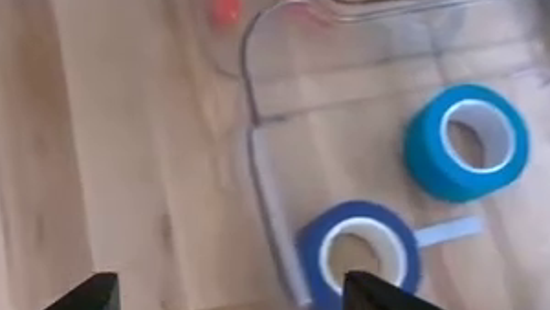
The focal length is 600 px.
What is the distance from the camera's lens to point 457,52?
399 millimetres

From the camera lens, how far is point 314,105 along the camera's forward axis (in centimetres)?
36.2

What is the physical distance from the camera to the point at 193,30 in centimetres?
35.9

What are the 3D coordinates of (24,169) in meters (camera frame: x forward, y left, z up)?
(0.306, 0.136, -0.008)

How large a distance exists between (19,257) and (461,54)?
0.294 m

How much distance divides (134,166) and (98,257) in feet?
0.180

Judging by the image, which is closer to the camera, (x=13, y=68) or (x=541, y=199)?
(x=13, y=68)

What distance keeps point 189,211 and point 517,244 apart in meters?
0.190

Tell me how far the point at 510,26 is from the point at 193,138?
8.80 inches

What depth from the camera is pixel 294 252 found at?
32.8 cm

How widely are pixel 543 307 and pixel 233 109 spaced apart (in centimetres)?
20.7

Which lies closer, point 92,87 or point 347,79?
point 92,87

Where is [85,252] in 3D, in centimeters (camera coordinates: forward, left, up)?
(30.0, 10.0, -5.1)

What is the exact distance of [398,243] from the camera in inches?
12.30

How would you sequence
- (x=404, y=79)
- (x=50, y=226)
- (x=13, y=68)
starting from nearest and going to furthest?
(x=50, y=226) < (x=13, y=68) < (x=404, y=79)

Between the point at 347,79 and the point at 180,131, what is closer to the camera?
the point at 180,131

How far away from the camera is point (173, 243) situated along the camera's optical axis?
12.35 inches

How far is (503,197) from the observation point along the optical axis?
371 mm

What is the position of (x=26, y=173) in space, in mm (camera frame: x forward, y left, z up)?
(305, 135, -10)

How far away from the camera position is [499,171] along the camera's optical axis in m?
0.339

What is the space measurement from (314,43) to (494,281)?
17.3 cm

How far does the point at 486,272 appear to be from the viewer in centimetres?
35.2

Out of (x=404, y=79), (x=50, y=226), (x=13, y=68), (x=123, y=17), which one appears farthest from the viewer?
(x=404, y=79)
